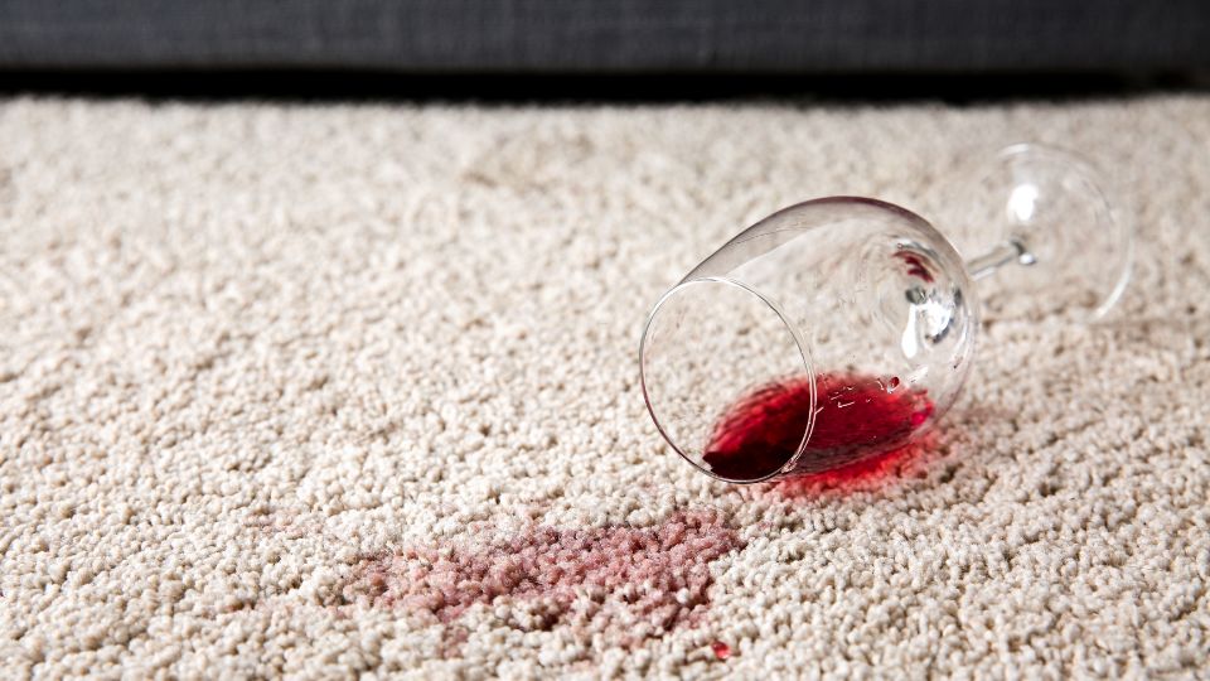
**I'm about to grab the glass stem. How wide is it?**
0.8 cm

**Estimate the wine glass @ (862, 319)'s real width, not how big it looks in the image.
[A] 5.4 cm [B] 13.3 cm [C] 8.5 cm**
C

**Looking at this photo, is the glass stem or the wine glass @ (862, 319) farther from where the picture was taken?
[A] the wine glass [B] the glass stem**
B

